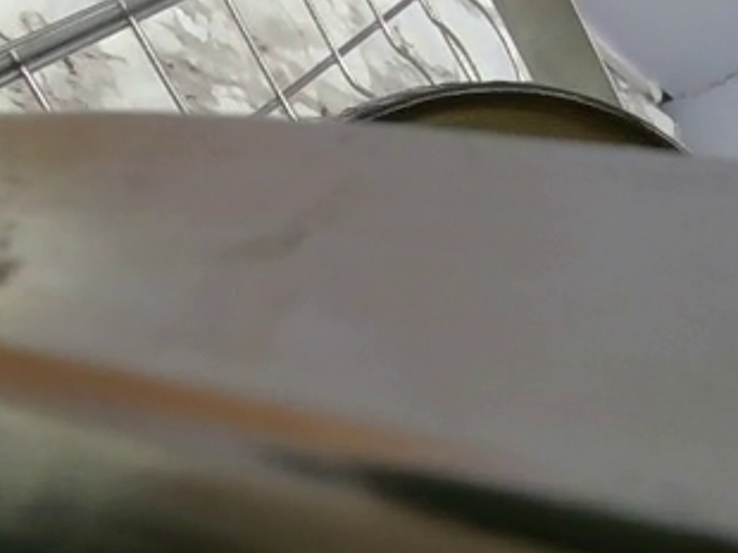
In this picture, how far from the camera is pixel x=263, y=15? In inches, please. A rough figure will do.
The depth is 13 in.
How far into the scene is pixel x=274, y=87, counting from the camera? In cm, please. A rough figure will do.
I'd say 33 cm.
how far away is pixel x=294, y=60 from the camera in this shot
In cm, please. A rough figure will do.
Roughly 35 cm from the viewpoint.
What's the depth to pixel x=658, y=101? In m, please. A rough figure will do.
0.82 m or so.
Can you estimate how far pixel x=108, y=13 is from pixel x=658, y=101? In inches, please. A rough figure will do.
About 26 in, straight-line.
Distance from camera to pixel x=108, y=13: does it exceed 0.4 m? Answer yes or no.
No
